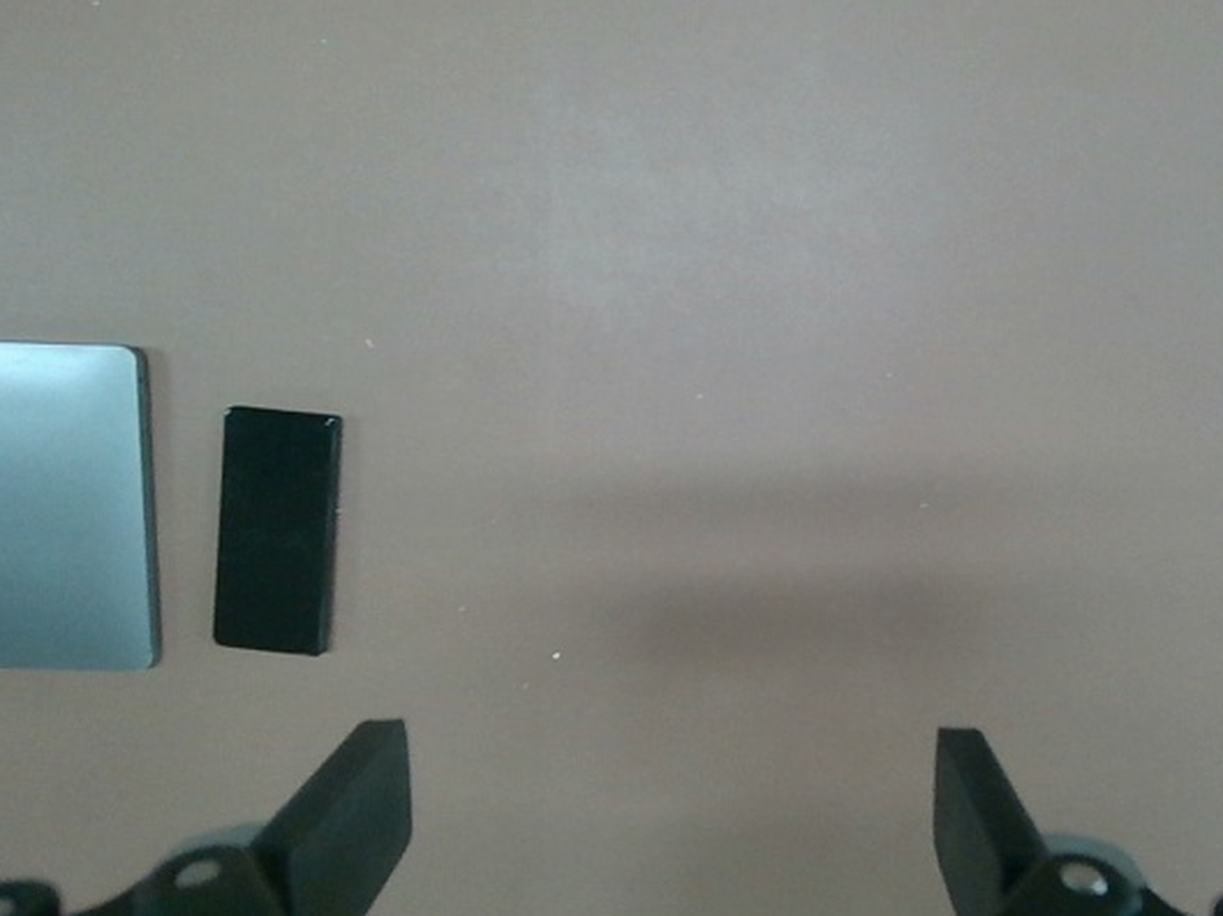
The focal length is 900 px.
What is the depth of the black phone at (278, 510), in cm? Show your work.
Actual span ≈ 15.7 cm
Edge pixels: (271, 649), (284, 411)
Span in the image = √((284 - 271)² + (649 - 411)²) = 238 px
Distance from the camera = focal length · actual span / span in the image = 900 · 15.7 / 238 = 59.4 cm
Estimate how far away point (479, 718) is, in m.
0.592
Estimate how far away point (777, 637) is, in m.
0.584
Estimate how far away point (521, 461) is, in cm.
57.3
